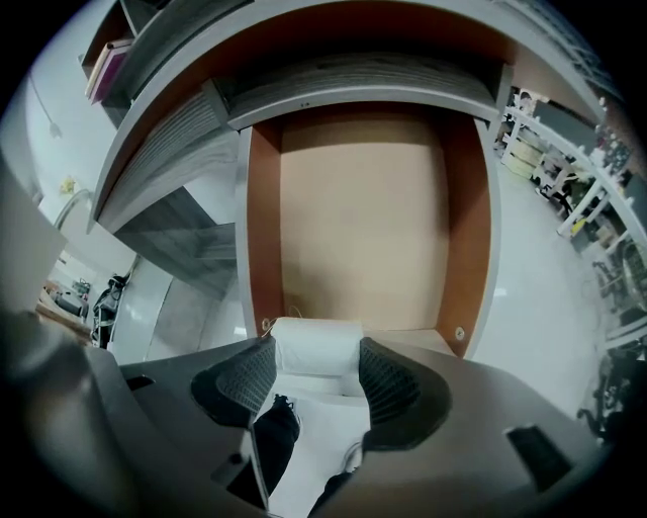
(1) From this vantage point, how far off is the open drawer at pixel 364,224?
Solution: 13.1 cm
(2) depth from camera for the spot at 302,140
Solution: 12.5 cm
(3) Who's farther from the camera here, the spot at 287,312 or the spot at 425,280?
Solution: the spot at 287,312
(4) I want to know how far the spot at 366,231 is from the camera.
Solution: 13.2 cm
(5) From the camera, how far is the spot at 344,182?
Solution: 12.8 cm
(6) The spot at 269,354 and the spot at 302,140: distance?
Solution: 18.3 cm
(7) Guess how far the spot at 386,185 is from the lens.
Solution: 12.2 cm
(8) Checking: how far is the spot at 269,354 from my camera right now?
Solution: 8.4 cm
